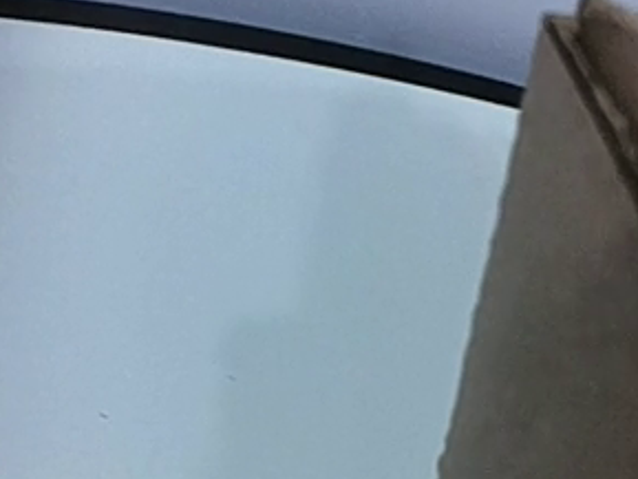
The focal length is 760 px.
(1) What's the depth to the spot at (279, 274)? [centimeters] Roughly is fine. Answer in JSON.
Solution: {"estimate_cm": 31}
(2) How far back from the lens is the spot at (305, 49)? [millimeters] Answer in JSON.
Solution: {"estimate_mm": 406}
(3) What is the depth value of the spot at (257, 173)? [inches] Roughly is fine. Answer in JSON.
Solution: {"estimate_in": 13}
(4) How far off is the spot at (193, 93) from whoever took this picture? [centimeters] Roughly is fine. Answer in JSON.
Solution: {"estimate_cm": 35}
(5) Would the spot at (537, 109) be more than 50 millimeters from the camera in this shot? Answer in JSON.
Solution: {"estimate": true}
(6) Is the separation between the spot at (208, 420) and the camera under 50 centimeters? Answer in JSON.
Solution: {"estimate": true}
